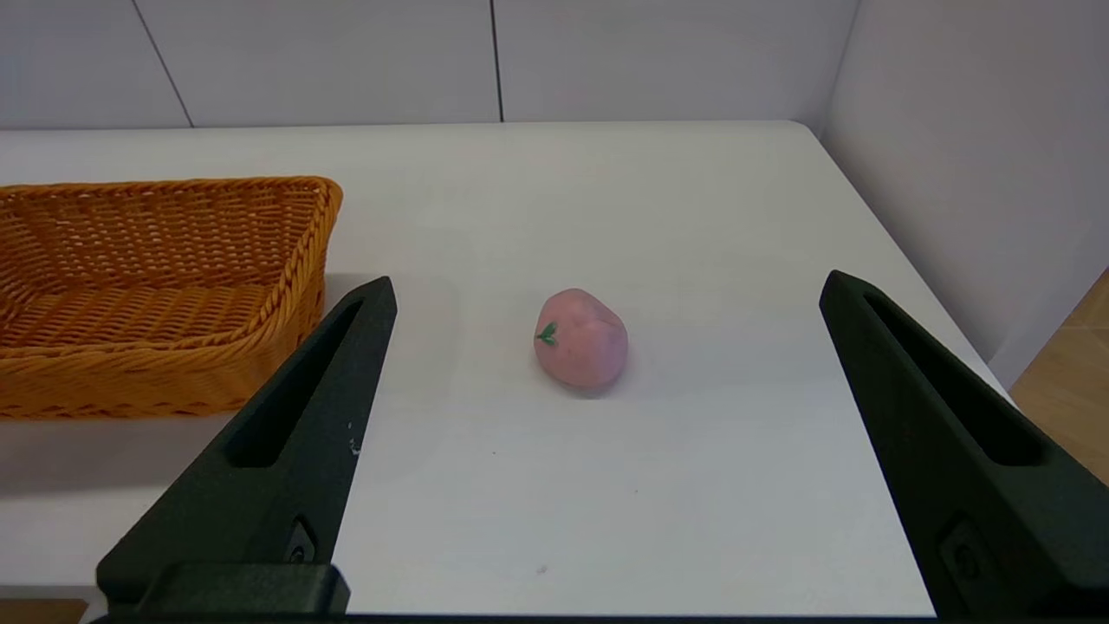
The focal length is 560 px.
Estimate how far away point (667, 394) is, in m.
0.333
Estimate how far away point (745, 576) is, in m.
0.248
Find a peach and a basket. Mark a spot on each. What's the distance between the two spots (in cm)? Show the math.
Peach: at (581, 338), depth ≈ 30.8 cm
Basket: at (304, 259), depth ≈ 32.9 cm
Gap in the image plane ≈ 16.9 cm
Depth gap = 32.9 - 30.8 = 2.1 cm
Total distance = √(gap in the image plane² + depth gap²) = √(16.9² + 2.1²) = 17.0 cm
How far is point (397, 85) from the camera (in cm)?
64.6
